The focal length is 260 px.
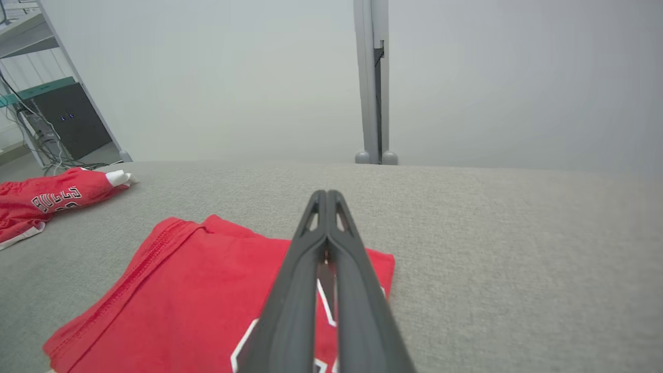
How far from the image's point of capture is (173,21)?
0.631 m

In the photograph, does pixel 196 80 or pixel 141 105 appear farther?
pixel 141 105

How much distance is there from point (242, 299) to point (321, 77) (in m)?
0.549

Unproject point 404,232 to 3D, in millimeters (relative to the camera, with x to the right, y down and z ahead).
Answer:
(70, 44, 245)

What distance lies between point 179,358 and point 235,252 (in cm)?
8.0

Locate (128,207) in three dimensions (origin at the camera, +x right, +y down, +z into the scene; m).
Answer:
(-0.291, 0.029, 0.355)

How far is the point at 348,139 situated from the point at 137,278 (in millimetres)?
554

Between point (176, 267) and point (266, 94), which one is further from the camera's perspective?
point (266, 94)

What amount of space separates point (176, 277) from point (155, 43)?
2.534 ft

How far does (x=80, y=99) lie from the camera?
170.4 centimetres

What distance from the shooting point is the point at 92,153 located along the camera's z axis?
5.714 feet

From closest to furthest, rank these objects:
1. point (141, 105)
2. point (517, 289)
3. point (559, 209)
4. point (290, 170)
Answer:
point (517, 289)
point (559, 209)
point (290, 170)
point (141, 105)

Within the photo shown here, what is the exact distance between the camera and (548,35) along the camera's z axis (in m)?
0.439

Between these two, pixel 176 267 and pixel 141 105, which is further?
pixel 141 105

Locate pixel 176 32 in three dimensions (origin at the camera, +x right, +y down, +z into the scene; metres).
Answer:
(-0.408, -0.406, 0.644)

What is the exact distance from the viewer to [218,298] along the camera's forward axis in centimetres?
17.5

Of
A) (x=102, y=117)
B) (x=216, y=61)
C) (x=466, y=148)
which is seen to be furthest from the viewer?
(x=102, y=117)

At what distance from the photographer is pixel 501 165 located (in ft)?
1.942

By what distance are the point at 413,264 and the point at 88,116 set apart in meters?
2.430

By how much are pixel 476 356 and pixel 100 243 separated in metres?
0.389

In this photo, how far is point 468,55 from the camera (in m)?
0.494

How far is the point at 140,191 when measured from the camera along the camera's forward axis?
393mm

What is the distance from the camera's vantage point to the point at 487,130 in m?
0.559
